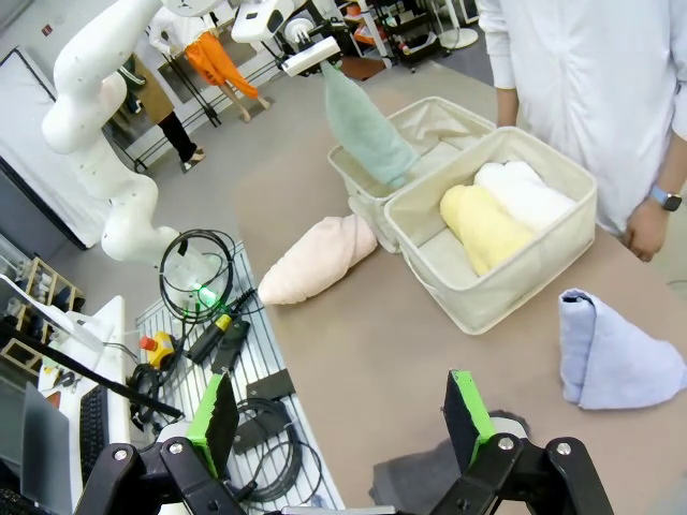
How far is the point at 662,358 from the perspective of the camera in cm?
35.8

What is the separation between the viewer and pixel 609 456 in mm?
382

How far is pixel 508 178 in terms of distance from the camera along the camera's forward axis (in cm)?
60.8

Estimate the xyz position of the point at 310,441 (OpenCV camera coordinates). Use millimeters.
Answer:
(-66, 354, 731)

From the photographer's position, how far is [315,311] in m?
0.73

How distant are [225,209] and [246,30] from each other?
8.285 feet

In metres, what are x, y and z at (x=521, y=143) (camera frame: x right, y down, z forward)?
(0.304, -0.211, 0.596)

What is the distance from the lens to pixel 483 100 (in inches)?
91.62

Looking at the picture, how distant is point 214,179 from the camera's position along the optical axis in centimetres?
323.2

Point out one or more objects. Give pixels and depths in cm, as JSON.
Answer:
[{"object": "dark grey roll", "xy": [429, 467], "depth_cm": 42.4}]

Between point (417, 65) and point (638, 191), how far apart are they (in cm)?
287.5

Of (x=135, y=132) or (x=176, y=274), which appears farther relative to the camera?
(x=135, y=132)

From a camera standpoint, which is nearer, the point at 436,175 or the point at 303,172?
the point at 436,175

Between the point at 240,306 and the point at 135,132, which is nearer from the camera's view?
the point at 240,306

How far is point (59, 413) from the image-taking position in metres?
0.91

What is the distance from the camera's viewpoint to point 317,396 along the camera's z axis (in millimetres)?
623

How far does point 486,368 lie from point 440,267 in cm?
20.2

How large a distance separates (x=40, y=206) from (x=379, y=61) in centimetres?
398.0
